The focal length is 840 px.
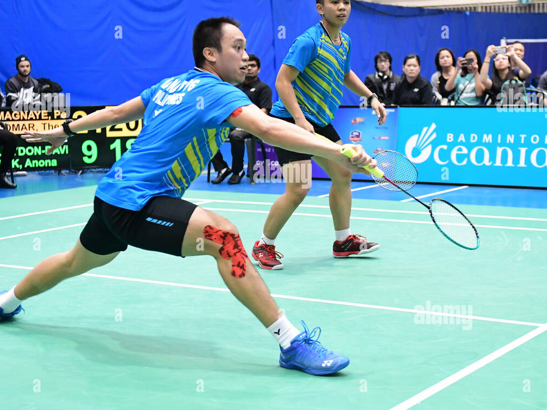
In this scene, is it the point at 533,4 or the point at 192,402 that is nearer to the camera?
the point at 192,402

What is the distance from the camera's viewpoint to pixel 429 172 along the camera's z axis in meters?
11.2

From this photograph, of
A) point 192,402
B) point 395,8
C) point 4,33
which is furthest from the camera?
point 395,8

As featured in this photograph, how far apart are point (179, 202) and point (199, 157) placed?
0.84ft

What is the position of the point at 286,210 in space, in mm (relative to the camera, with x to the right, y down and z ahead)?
(91, 38, 6125)

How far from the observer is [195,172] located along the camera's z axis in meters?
3.96

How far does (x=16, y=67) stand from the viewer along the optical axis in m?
13.9

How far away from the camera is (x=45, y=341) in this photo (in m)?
4.34

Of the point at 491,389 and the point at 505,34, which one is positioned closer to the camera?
the point at 491,389

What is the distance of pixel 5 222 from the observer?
27.7 feet

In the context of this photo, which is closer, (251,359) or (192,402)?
(192,402)

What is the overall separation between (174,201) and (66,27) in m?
12.1

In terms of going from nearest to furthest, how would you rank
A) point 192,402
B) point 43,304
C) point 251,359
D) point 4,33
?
point 192,402, point 251,359, point 43,304, point 4,33

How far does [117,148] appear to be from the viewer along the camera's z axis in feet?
44.9

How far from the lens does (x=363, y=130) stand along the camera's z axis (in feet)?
38.4

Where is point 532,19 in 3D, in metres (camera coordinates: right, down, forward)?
(6.93, -4.96, 22.44)

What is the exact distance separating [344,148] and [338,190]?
9.04 ft

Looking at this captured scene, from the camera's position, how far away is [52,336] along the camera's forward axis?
174 inches

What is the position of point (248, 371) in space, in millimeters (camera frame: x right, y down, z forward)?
(-113, 756, 3823)

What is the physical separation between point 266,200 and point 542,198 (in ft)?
10.4

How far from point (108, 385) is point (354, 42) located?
1655cm

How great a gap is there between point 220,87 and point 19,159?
10121mm

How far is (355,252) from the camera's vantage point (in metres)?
6.49
